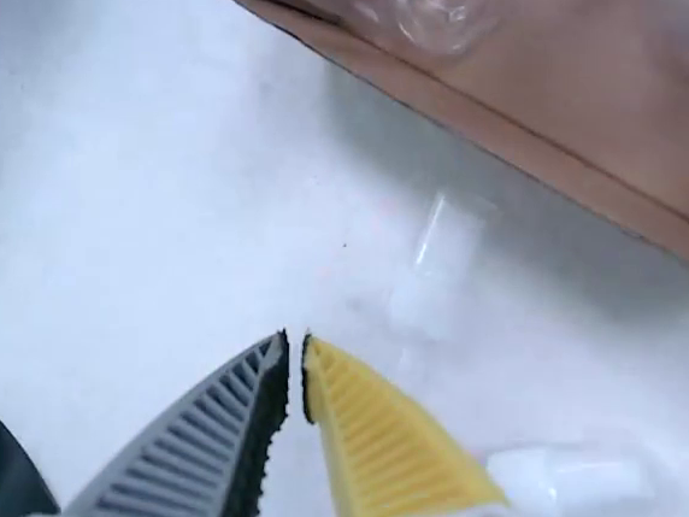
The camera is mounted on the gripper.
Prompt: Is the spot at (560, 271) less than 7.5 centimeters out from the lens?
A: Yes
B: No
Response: B

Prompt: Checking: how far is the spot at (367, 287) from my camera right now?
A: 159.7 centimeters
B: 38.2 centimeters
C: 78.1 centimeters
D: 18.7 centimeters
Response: D

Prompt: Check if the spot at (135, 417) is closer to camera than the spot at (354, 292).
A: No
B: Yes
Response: A

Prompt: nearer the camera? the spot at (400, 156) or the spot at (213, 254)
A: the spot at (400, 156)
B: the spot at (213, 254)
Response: A

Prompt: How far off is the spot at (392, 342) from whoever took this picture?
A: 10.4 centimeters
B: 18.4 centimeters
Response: B

